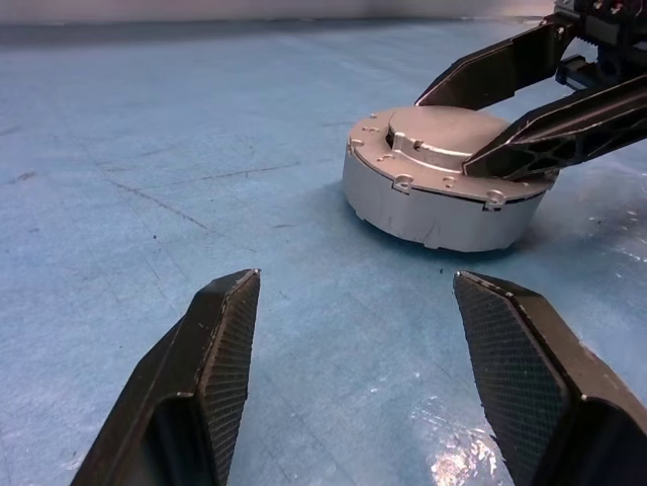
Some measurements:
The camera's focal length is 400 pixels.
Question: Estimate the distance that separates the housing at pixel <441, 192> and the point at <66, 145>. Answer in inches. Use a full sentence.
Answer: The real-world distance between the housing at pixel <441, 192> and the point at <66, 145> is approximately 8.5 inches.

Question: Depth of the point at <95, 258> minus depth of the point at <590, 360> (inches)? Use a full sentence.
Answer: Measured from the camera, the point at <95, 258> sits behind the point at <590, 360> by 3.7 inches.

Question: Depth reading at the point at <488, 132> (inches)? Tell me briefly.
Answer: The point at <488, 132> is at a depth of 7.2 inches.

